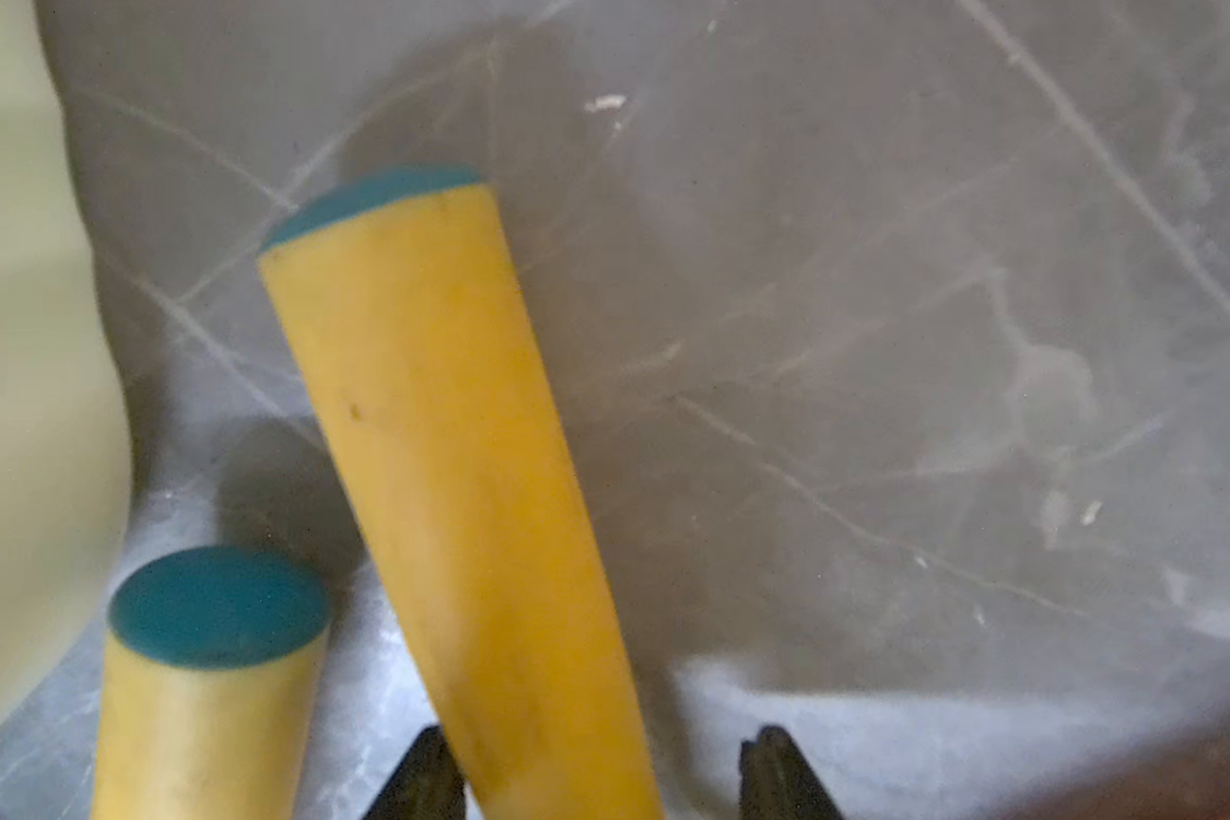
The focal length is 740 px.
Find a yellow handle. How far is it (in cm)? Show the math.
Location: (418, 481)
Endpoints: (403, 628), (602, 569)
Span in the image = sqrt((602 - 403)^2 + (628 - 569)^2) = 208 px
True span: about 2.2 cm
Distance from the camera = focal length * true span / span in the image = 740 * 2.2 / 208 = 7.8 cm
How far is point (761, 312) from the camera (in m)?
0.094
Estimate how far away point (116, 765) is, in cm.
8.6
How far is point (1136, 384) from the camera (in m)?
0.093
